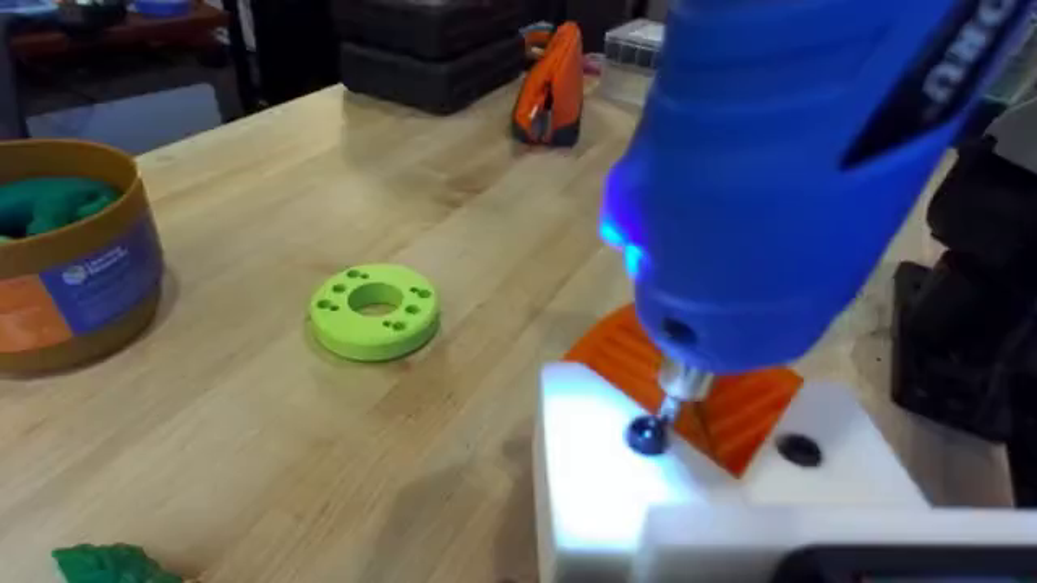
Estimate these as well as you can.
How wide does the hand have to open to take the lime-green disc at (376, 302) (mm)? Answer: It measures about 86 mm.
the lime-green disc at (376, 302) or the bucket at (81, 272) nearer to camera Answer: The bucket sits closer.
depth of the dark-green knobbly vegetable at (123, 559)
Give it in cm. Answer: That's 25.5 cm.
